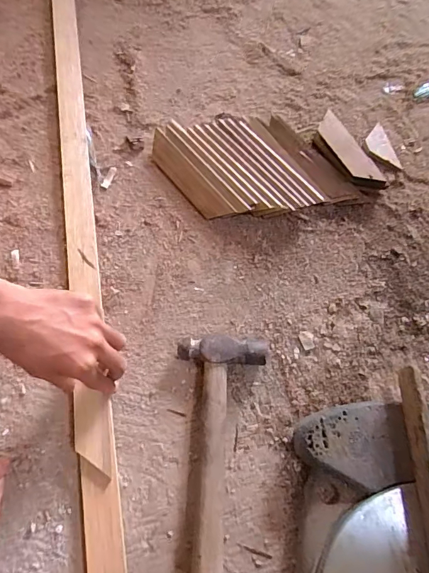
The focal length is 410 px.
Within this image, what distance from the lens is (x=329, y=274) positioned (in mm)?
524

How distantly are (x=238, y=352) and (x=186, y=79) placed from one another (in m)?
0.444

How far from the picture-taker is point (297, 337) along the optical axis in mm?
490

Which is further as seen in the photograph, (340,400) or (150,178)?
(150,178)

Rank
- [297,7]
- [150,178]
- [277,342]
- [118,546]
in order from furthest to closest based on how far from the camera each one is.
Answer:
[297,7], [150,178], [277,342], [118,546]

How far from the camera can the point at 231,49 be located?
2.213ft

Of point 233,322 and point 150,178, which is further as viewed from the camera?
point 150,178

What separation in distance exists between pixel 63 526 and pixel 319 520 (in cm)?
25.3

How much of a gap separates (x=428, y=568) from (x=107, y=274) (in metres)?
0.444

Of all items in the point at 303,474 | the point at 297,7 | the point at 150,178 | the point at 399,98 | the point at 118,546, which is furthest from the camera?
the point at 297,7

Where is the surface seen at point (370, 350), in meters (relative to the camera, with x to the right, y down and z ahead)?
(0.183, 0.075, 0.485)

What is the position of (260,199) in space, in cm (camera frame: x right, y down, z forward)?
(5.9, -11.2, 53.1)

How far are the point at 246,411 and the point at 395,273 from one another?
10.18 inches

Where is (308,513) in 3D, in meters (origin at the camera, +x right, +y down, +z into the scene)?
(0.092, 0.222, 0.406)

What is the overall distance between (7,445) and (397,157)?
624 millimetres

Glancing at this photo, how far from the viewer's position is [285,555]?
1.343 feet

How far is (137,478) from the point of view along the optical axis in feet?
1.413

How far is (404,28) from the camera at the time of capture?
69.7cm

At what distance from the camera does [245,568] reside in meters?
0.405

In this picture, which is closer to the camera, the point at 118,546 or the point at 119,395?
the point at 118,546

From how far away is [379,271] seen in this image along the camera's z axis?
52.8 centimetres

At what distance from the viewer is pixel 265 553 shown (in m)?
0.410

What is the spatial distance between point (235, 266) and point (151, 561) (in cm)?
33.1
